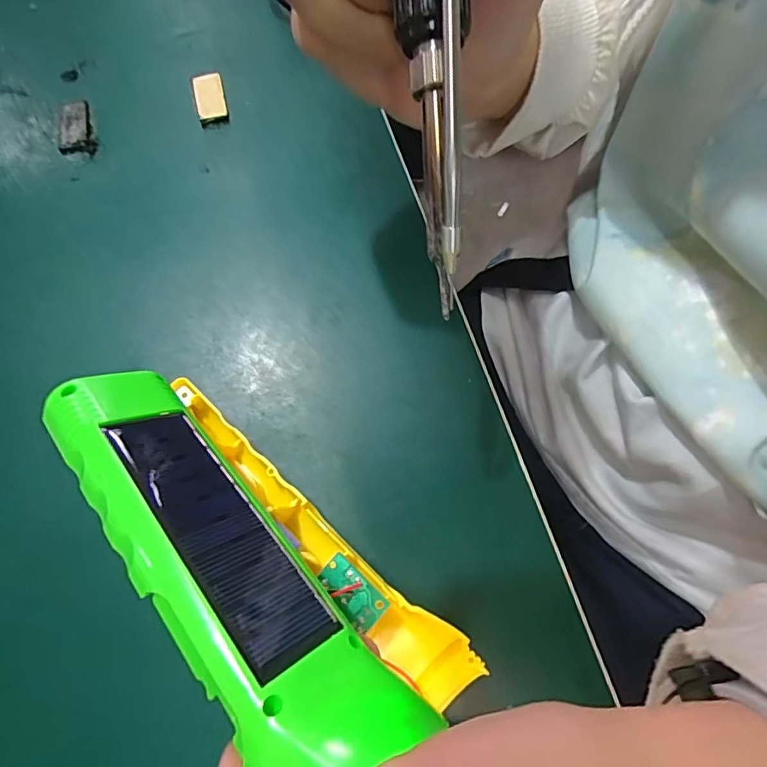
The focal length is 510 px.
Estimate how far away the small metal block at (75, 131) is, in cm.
26.6
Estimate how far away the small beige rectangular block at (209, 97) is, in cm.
27.3
